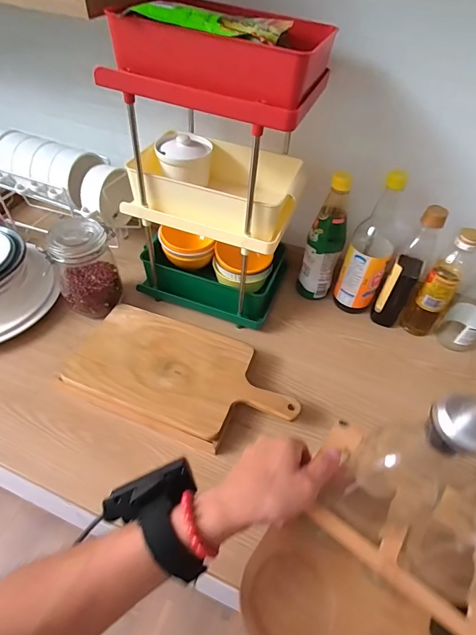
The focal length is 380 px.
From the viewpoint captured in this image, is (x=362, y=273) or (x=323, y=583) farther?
(x=362, y=273)

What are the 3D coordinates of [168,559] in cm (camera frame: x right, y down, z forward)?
(-5.2, 18.1, 28.2)

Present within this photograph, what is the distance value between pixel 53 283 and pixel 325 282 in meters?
0.527

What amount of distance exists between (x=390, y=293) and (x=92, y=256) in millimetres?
530

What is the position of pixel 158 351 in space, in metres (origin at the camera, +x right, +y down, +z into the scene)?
(-0.131, 0.056, 0.622)

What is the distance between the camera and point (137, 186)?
23.08 inches

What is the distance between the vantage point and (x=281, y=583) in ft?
1.204

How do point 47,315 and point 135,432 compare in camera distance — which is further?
point 47,315

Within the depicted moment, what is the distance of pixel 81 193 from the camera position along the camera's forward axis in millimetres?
693

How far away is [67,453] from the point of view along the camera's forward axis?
1.849ft

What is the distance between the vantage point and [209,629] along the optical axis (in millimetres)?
1104

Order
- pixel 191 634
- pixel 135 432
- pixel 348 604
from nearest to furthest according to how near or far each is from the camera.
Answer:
pixel 348 604
pixel 135 432
pixel 191 634

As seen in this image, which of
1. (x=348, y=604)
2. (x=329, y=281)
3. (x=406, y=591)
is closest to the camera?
(x=406, y=591)

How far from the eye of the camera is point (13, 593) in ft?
0.846

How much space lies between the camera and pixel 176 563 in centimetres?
28.6

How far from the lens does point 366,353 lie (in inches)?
28.49

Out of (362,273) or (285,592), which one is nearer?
(285,592)

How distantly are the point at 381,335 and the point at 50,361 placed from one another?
0.624 meters

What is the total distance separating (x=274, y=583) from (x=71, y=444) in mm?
355

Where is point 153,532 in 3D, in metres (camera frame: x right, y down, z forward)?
(-0.062, 0.158, 0.276)

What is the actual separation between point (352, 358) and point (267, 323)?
17.7 cm

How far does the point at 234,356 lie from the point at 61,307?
34.7cm

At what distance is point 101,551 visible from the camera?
0.903 feet
